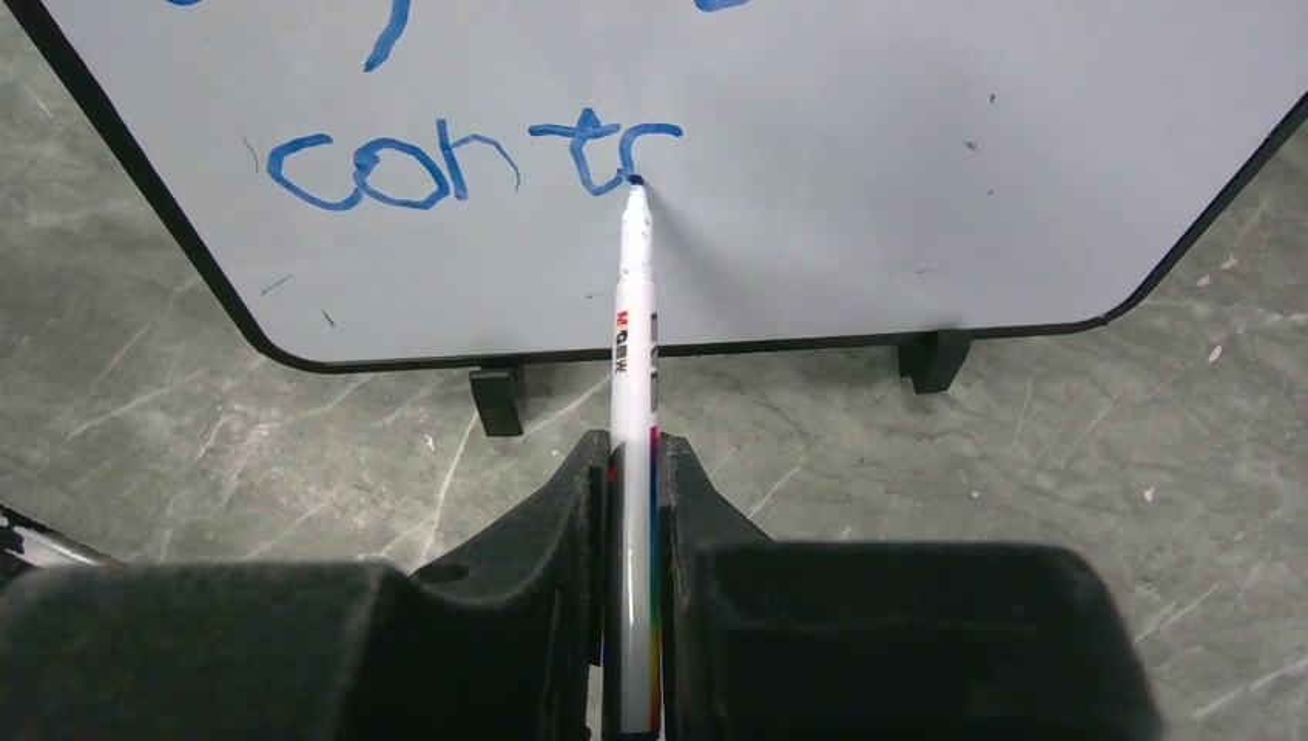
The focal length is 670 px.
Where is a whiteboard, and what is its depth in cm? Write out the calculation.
Location: (929, 162)
Opposite edges: (162, 182), (1227, 182)
Span in pixels = 1227 − 162 = 1065 px
True span ≈ 28.6 cm
Distance from the camera = focal length × true span ÷ span in pixels = 670 × 28.6 ÷ 1065 = 18.0 cm
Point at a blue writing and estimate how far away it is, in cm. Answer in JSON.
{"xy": [443, 130], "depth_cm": 15.6}
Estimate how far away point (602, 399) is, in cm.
25.4
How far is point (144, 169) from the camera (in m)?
0.16
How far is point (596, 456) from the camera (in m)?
0.13
